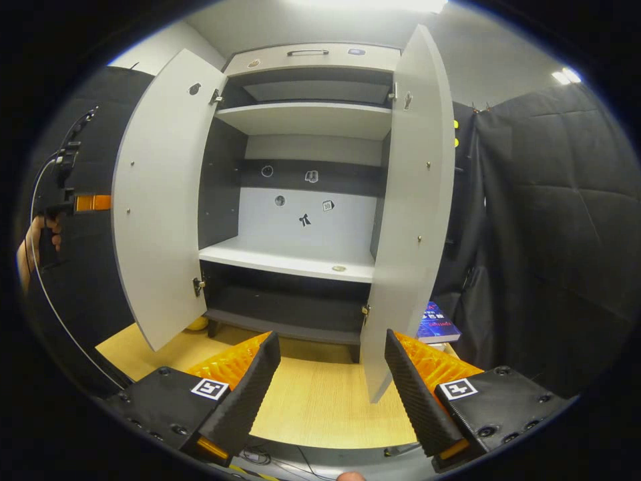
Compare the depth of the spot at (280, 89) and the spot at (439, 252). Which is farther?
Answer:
The more distant is the spot at (280, 89).
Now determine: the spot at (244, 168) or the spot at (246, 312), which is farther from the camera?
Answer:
Looks like the spot at (244, 168).
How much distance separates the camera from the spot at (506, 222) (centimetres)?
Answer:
Somewhere near 70.1 centimetres.
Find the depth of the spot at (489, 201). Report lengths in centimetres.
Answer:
Approximately 81.6 centimetres.
